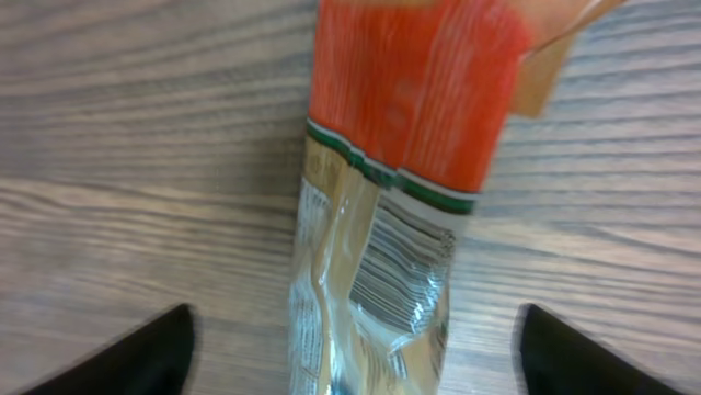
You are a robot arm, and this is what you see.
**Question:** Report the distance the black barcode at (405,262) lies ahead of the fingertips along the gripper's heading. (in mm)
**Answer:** 39 millimeters

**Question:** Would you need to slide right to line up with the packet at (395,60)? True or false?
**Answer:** True

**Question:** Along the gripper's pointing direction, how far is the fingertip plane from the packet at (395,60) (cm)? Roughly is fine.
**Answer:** 6 centimeters

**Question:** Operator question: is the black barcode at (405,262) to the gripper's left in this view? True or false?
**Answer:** False

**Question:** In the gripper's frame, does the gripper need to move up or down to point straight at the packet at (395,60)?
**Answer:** Up

